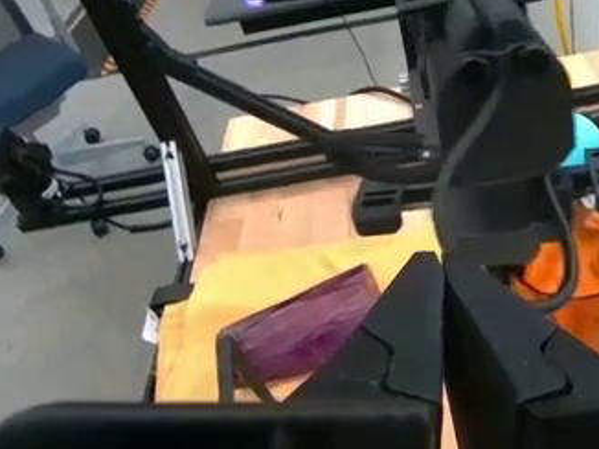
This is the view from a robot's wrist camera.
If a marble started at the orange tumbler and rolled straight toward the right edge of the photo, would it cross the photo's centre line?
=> no
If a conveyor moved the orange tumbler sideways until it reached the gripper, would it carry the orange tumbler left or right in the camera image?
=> left
